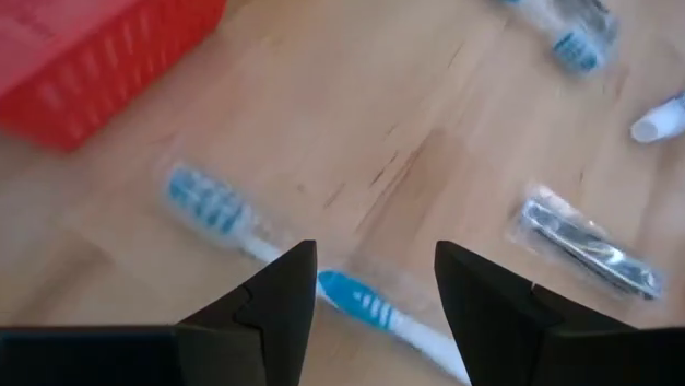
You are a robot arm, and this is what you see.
- Estimate the real-world distance between pixel (130,254) and pixel (344,336).
[A] 15 cm [B] 5 cm [C] 9 cm
- C
- Estimate the real-world distance between pixel (590,159) and pixel (441,128).
[A] 10 cm [B] 5 cm [C] 20 cm
- A
- Estimate the real-world distance between pixel (482,74) and pixel (204,277).
[A] 18 cm [B] 26 cm
- A
- How far into the scene is pixel (441,128), counting from the camera?
[A] 18 cm [B] 37 cm [C] 9 cm [D] 74 cm
- A
- Next: pixel (482,74) or pixel (344,336), which is closer to the camera?
[A] pixel (482,74) [B] pixel (344,336)
- B
